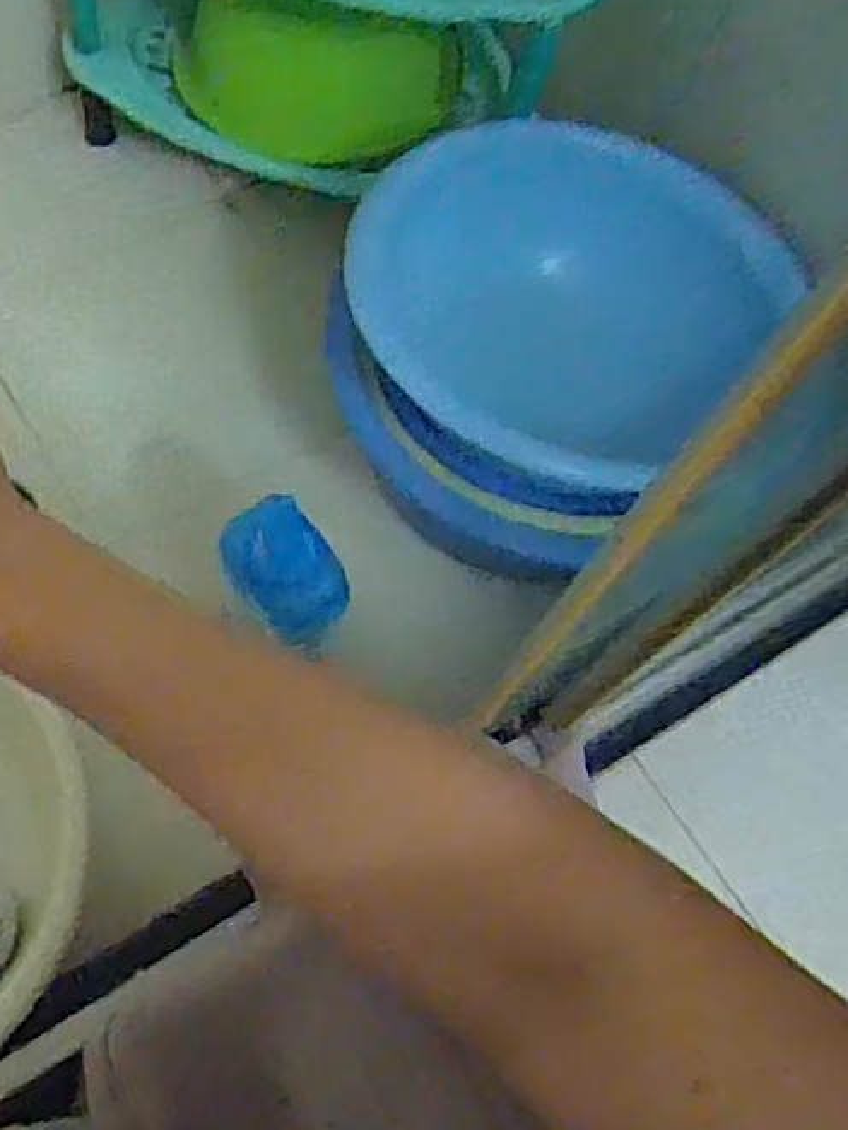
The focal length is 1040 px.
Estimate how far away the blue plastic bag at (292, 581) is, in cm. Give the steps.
Endpoints: (239, 512), (331, 629)
Physical size ≈ 10.6 cm
Apparent size = √((331 - 239)² + (629 - 512)²) = 149 px
Depth = focal length × physical size / apparent size = 1040 × 10.6 / 149 = 74.0 cm
